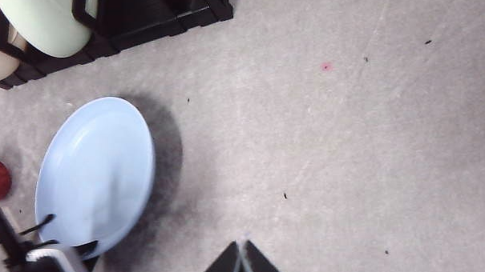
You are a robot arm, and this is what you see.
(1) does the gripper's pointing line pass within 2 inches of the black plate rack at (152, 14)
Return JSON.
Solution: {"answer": false}
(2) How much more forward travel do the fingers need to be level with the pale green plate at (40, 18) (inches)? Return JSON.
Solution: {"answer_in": 11.3}
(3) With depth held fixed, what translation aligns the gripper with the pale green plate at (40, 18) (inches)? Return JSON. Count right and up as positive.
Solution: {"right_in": -8.0, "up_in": 3.7}
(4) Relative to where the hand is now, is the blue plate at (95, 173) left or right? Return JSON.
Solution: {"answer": "left"}
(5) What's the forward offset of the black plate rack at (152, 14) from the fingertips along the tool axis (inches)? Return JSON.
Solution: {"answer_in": 14.8}
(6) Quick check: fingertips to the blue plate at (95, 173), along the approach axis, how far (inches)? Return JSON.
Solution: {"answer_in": 12.5}
